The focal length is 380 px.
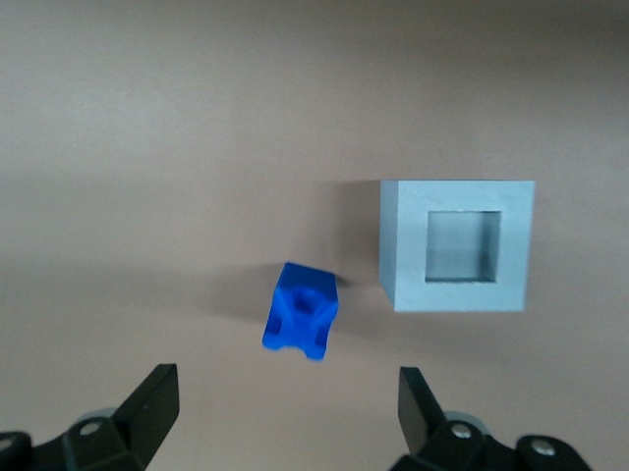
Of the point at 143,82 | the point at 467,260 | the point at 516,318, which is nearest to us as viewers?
the point at 467,260

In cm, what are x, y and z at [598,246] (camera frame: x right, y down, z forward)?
(25.0, 1.0, 33.6)

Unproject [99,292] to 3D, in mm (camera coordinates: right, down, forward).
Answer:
(-199, 52, 341)

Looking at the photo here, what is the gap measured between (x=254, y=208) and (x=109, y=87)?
0.156 m

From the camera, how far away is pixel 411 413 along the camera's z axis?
123mm

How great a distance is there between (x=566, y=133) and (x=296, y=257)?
0.839ft

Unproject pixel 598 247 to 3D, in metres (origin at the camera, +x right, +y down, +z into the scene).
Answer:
(0.250, 0.010, 0.337)

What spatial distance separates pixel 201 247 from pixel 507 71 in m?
0.301

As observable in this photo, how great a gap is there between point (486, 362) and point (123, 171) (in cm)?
37.1

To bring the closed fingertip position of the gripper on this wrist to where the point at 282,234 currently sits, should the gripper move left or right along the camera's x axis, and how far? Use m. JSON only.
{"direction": "left", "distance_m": 0.022}

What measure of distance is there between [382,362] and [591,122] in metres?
0.278

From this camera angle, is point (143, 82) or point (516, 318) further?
point (516, 318)

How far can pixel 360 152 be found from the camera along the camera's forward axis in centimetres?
32.3

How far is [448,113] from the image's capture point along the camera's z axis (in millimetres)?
318

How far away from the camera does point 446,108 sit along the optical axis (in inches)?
12.50

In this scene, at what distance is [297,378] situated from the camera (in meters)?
0.354

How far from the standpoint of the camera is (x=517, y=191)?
0.823 feet

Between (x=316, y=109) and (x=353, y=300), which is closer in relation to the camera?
(x=316, y=109)

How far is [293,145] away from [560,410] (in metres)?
0.355

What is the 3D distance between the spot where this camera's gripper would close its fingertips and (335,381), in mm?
218

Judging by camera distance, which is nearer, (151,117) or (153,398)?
(153,398)

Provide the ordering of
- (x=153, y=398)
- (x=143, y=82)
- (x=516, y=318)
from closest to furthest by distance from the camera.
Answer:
(x=153, y=398), (x=143, y=82), (x=516, y=318)

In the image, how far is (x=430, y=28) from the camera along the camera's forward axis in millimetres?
307

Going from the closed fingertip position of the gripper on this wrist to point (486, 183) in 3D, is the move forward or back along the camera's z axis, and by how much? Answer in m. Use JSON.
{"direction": "forward", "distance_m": 0.095}

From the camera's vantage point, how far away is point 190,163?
32.4cm

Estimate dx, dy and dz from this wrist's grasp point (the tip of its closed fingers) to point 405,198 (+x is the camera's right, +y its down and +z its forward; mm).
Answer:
(67, -78, 94)

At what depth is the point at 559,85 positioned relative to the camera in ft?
1.033
